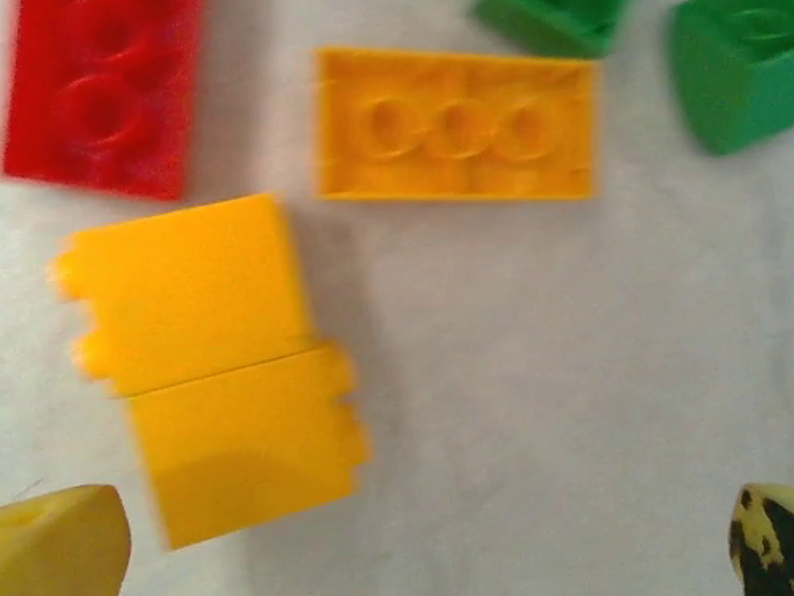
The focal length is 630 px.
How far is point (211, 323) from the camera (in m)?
0.119
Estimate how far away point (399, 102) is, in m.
0.134
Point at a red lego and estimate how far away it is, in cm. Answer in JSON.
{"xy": [107, 37], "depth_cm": 11.8}
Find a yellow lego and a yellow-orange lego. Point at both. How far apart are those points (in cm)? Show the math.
Yellow lego: at (418, 124), depth ≈ 13.6 cm
Yellow-orange lego: at (207, 337), depth ≈ 11.9 cm
Difference across the image ≈ 6.0 cm
Depth difference = 13.6 − 11.9 = 1.7 cm
Distance = √(difference across the image² + depth difference²) = √(6.0² + 1.7²) = 6.2 cm
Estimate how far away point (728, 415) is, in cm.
18.7
